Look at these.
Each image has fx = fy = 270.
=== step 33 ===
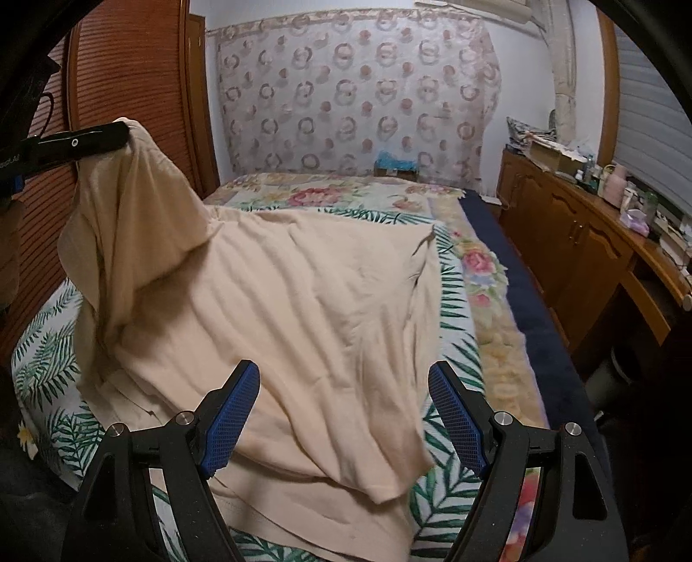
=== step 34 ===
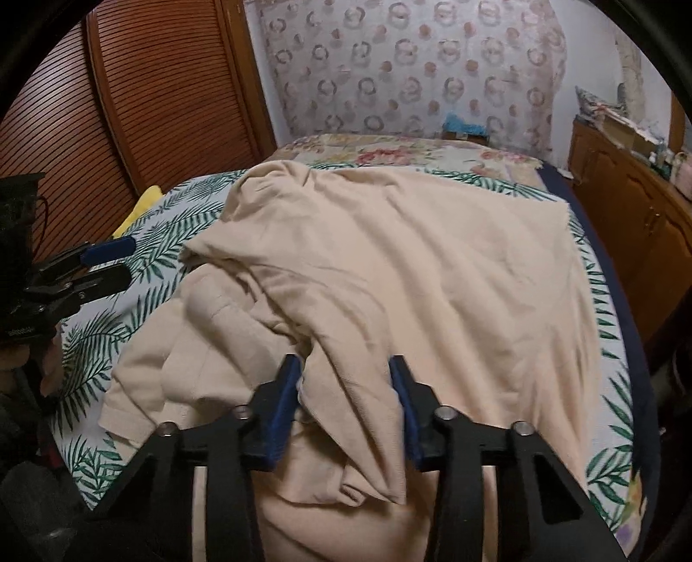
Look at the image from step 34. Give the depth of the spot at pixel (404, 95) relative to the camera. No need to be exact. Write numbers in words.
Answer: fifty-eight inches
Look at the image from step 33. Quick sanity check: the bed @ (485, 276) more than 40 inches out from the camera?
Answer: no
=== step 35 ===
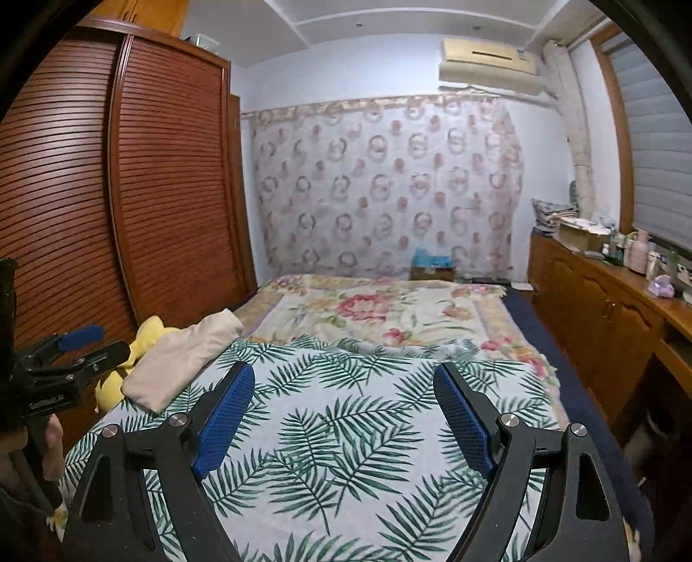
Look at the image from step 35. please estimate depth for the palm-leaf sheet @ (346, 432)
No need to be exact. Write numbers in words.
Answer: eleven inches
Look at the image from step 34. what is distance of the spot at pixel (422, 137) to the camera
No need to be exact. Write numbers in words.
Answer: sixty-six inches
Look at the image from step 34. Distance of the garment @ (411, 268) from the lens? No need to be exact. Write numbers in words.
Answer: seven inches
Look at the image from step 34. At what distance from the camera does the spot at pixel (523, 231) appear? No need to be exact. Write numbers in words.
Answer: eight inches
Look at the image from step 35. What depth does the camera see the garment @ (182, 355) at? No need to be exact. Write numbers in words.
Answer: thirteen inches
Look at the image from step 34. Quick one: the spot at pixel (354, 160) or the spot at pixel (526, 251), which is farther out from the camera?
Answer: the spot at pixel (354, 160)
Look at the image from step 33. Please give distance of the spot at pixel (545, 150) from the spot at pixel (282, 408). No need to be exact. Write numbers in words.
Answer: seventy-one inches
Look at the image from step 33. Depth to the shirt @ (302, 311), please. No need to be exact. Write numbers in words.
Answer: nine inches
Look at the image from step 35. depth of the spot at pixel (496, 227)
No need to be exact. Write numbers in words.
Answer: seventy-one inches
